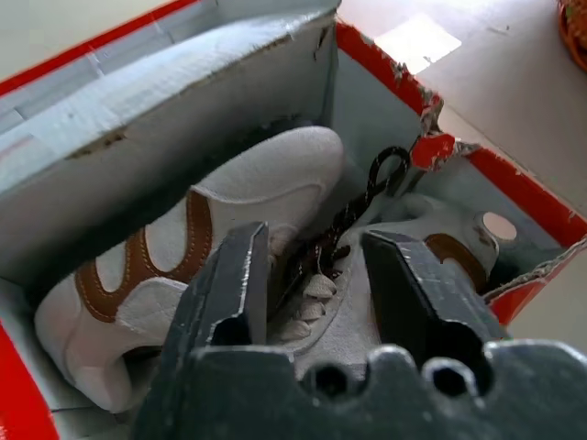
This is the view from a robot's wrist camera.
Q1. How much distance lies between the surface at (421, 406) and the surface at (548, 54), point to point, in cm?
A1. Roughly 34.0 cm in a straight line.

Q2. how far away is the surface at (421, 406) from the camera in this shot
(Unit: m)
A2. Looks like 0.053 m.

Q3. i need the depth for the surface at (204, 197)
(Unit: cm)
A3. 14.7 cm or so.

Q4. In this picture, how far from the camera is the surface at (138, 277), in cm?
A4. Depth: 14.0 cm.

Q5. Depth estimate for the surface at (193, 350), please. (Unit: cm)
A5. Estimated at 6.5 cm.

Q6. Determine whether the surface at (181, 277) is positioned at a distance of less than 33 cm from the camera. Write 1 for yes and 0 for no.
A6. 1

